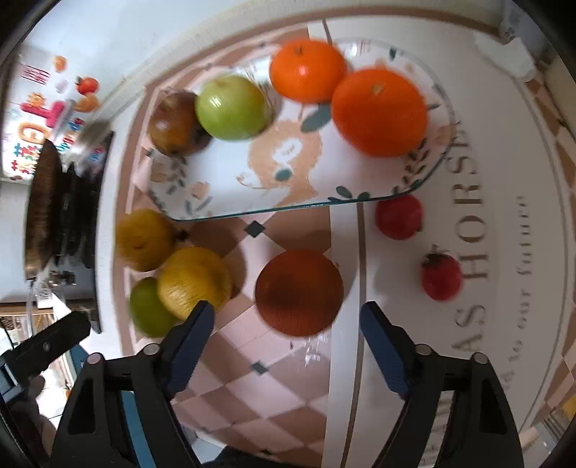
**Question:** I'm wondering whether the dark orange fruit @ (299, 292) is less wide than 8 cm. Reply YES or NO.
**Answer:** YES

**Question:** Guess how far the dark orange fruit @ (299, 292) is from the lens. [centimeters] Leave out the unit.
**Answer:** 11.2

